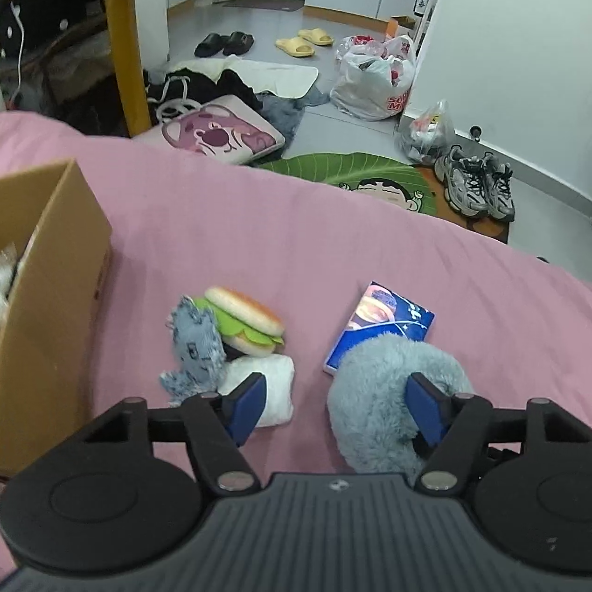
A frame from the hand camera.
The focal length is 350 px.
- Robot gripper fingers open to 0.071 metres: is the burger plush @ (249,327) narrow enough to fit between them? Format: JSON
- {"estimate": true}
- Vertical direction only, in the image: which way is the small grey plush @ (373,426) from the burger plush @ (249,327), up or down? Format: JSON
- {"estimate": "down"}
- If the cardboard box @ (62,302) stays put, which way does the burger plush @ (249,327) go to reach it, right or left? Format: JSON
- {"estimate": "left"}
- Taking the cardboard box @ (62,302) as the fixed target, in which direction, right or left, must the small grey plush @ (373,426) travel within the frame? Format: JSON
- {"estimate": "left"}
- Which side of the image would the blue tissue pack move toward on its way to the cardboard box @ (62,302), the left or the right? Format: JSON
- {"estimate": "left"}
